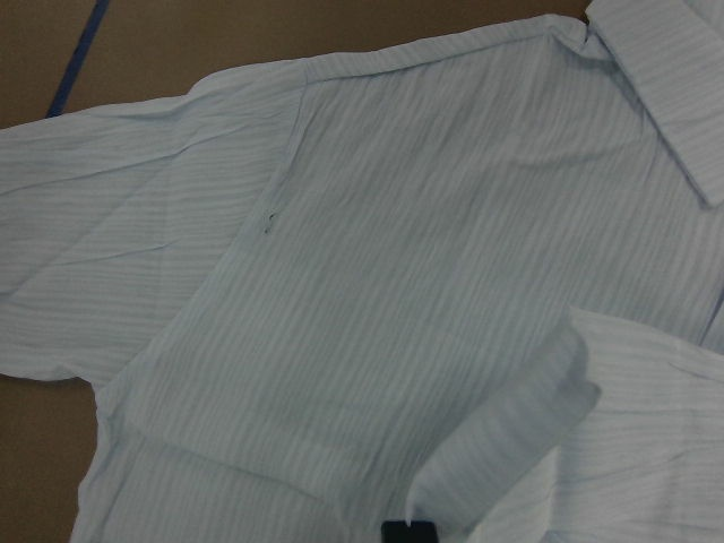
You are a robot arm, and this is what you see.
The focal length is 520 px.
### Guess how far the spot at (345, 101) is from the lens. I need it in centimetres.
Approx. 29.5 centimetres.

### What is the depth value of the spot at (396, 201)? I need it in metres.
Approx. 0.279 metres.

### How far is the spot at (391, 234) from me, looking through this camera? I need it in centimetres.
Approx. 27.7 centimetres.

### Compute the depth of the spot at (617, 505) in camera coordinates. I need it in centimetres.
Approx. 22.0 centimetres.

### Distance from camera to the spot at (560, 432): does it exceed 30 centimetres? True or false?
False.

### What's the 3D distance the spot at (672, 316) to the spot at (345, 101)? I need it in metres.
Approx. 0.201 metres.

